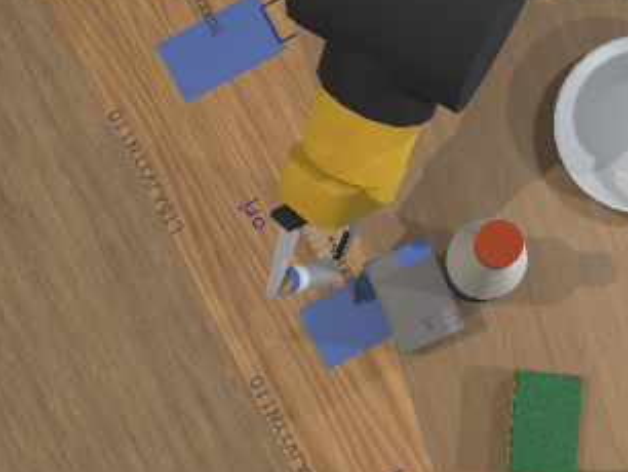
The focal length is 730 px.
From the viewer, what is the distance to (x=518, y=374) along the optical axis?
0.63m

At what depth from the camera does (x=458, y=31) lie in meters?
0.38

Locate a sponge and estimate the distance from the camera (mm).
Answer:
(544, 423), 621 mm

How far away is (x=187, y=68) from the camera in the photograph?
0.74m

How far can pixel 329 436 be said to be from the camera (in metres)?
0.67

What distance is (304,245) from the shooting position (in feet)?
2.30

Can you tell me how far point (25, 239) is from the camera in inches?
57.25

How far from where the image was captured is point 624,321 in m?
0.65
